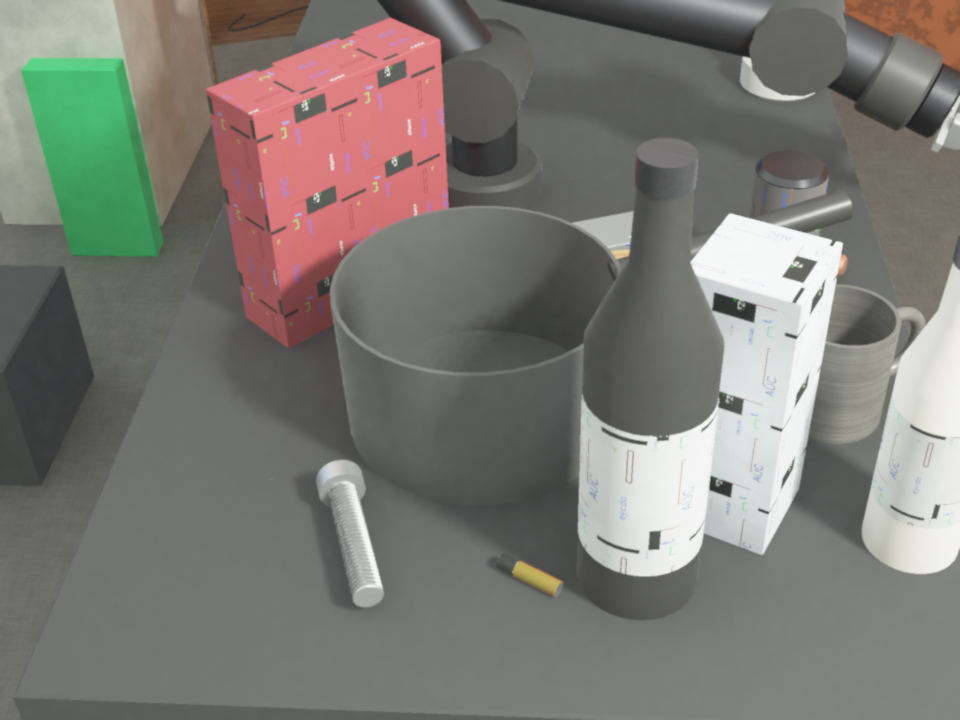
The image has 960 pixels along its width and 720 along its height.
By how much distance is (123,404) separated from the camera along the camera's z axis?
2146 millimetres

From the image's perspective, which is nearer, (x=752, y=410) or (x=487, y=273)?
(x=752, y=410)

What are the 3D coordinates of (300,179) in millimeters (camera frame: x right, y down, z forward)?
(-131, -132, 922)

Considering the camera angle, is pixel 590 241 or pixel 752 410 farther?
pixel 590 241

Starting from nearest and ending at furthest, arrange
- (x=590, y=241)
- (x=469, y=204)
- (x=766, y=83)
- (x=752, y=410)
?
(x=752, y=410), (x=590, y=241), (x=766, y=83), (x=469, y=204)

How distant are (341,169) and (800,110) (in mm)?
556

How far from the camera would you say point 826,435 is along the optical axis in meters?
0.886

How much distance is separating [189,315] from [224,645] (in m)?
0.350

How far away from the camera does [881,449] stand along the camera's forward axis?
30.44 inches

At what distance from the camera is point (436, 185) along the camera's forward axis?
40.40 inches

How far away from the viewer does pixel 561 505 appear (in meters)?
0.849

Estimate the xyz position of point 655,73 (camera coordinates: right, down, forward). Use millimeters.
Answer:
(189, -308, 1357)

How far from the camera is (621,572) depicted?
0.747m

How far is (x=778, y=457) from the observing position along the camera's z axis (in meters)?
0.756

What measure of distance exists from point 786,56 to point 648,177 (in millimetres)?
479

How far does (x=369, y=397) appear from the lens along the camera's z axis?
0.830 meters

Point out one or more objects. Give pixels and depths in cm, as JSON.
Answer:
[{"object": "box", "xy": [326, 164], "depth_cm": 93.3}, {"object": "bolt", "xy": [351, 528], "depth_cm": 80.4}]

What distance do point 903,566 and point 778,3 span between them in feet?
1.568
